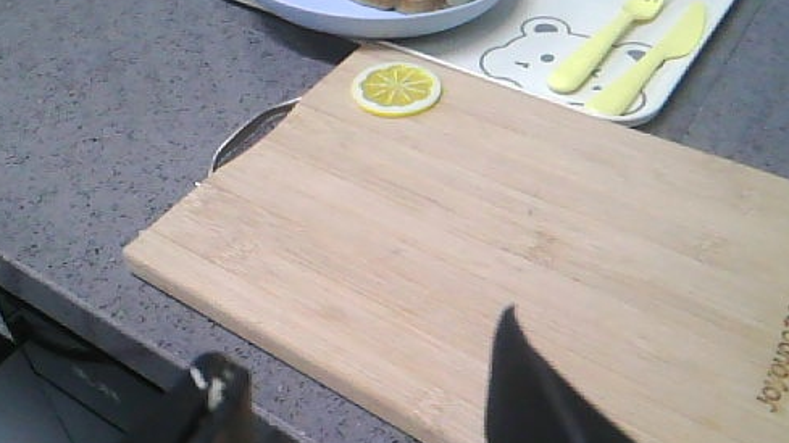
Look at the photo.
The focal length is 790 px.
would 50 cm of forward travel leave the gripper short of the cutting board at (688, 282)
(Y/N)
N
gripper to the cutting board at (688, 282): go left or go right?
That's right.
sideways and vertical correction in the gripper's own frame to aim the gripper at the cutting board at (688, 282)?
It's 16.1 cm right and 10.9 cm down.
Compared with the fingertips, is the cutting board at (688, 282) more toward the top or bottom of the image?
The cutting board at (688, 282) is nearer the top of the image than the fingertips.
